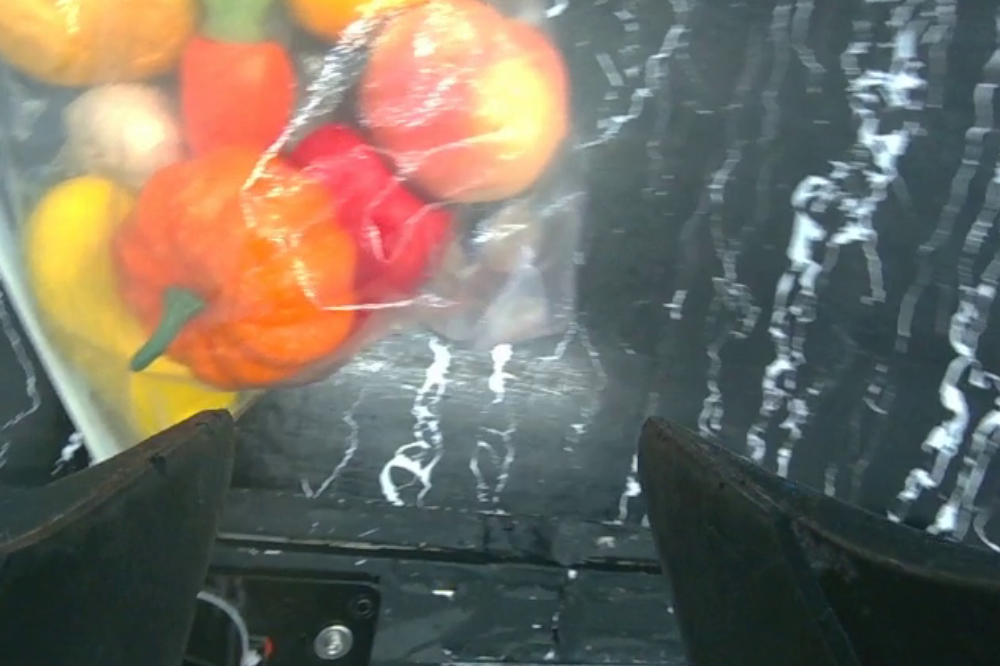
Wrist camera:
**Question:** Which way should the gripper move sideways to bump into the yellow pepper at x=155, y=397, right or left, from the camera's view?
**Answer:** Left.

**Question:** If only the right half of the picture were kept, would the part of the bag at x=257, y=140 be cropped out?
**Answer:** Yes.

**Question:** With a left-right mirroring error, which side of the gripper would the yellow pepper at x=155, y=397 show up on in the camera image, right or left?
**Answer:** Right.

